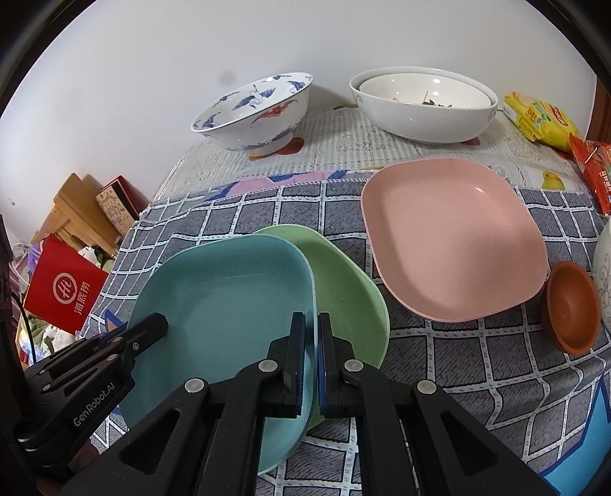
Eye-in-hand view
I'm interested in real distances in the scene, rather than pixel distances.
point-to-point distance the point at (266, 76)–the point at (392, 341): 0.421 m.
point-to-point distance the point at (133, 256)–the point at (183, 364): 0.210 m.
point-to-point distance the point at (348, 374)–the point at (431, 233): 0.138 m.
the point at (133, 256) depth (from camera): 0.262 m.
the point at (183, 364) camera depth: 0.146 m.
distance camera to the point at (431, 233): 0.167 m.
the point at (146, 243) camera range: 0.263 m.
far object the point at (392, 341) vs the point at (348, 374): The point at (392, 341).
